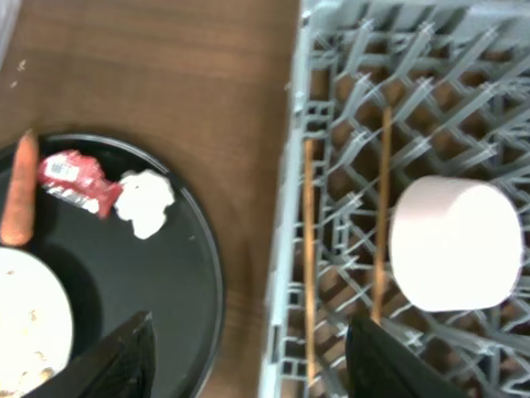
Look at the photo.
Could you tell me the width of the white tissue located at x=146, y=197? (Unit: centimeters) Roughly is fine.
5 cm
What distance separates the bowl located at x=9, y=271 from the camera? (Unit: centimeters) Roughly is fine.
41 cm
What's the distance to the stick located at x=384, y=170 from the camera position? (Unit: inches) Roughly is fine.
15 in
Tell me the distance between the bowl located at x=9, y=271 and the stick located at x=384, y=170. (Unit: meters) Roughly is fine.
0.43 m
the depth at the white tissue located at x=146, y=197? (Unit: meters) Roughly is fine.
0.39 m
